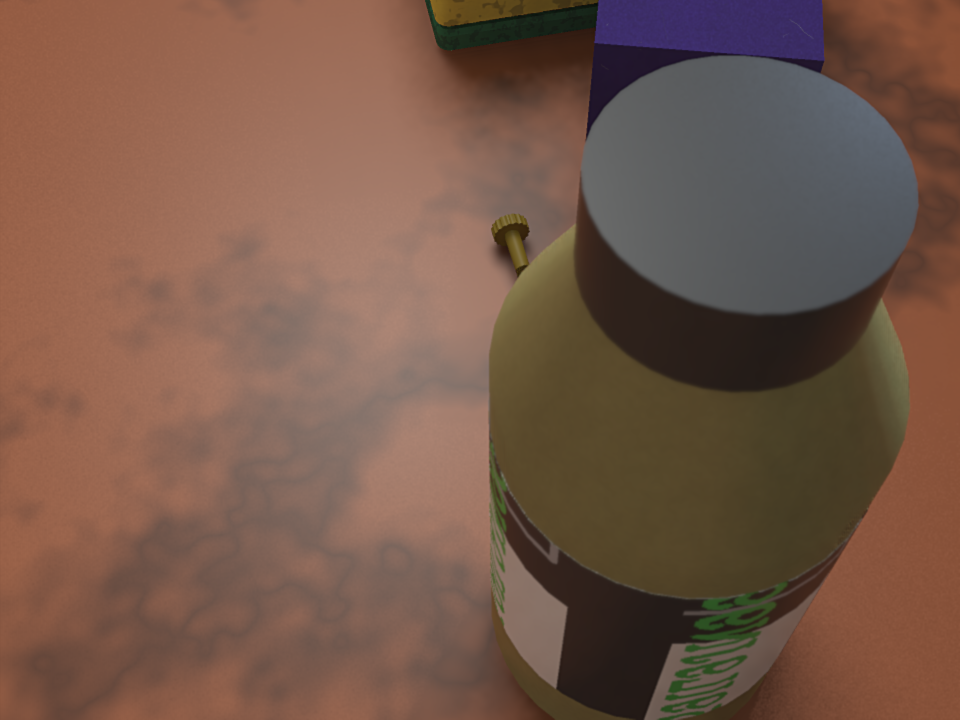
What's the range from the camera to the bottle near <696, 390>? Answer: That's 115 millimetres.
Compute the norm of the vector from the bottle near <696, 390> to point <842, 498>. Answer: Roughly 23 millimetres in a straight line.
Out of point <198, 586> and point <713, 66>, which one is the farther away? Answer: Point <198, 586> is more distant.
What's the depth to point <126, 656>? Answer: 197 millimetres.
